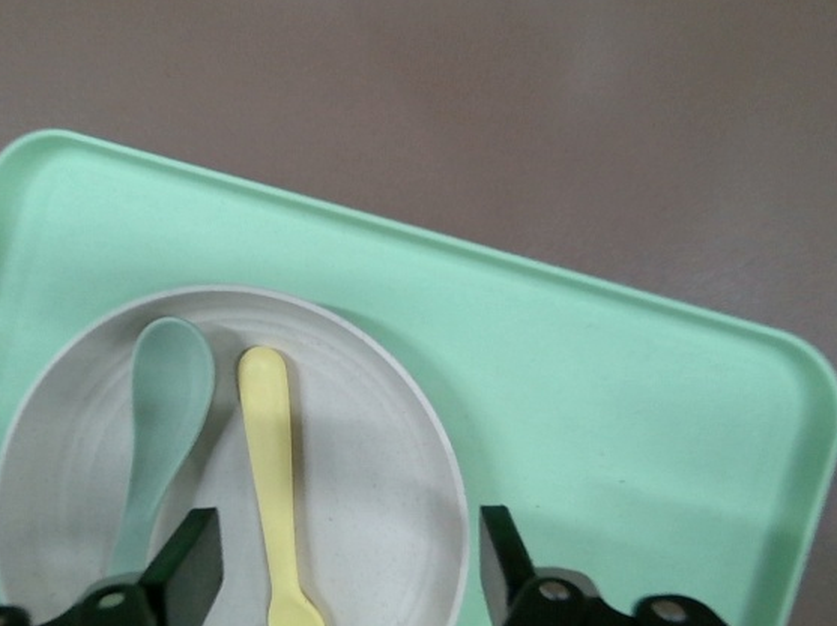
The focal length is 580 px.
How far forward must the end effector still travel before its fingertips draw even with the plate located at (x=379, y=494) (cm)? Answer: Roughly 8.4 cm ahead of the tips.
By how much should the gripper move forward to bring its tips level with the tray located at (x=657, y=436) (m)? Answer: Roughly 0.077 m ahead of the tips.
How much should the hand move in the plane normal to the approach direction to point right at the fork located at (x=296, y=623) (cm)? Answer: In the gripper's own frame, pointing the fingers straight at the fork located at (x=296, y=623) calls for a shift of 2.8 cm to the left and 8.0 cm down.
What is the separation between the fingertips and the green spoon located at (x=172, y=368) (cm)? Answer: roughly 11.3 cm
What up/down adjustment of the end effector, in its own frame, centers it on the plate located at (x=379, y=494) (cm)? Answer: In the tool frame, the vertical correction needed to align with the plate located at (x=379, y=494) is 2.6 cm down.
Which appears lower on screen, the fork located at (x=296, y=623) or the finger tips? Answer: The fork located at (x=296, y=623) is lower in the image.
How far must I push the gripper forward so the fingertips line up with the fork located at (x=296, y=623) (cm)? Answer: It's 7.4 cm.
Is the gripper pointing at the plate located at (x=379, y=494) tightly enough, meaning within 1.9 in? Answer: Yes.
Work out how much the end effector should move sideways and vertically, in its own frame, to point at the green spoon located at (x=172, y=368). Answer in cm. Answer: You'd move 7.7 cm to the left and 3.0 cm up.
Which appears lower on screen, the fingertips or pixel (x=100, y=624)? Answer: Pixel (x=100, y=624) is lower in the photo.
